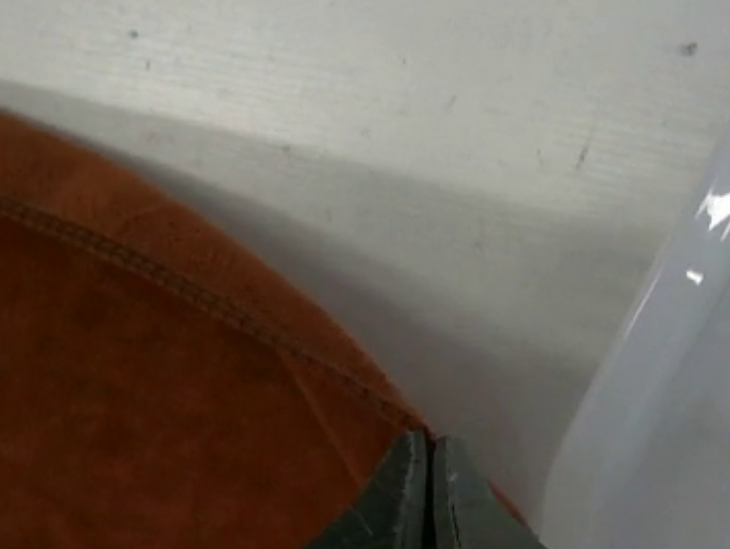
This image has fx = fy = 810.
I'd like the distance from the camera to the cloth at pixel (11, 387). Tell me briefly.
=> Looks like 298 millimeters.
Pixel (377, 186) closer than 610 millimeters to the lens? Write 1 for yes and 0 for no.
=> 1
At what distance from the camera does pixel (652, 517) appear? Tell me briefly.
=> About 238 millimeters.
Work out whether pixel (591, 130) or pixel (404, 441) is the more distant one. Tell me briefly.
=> Pixel (591, 130) sits farther back.
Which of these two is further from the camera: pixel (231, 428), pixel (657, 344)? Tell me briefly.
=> Pixel (231, 428) is farther.
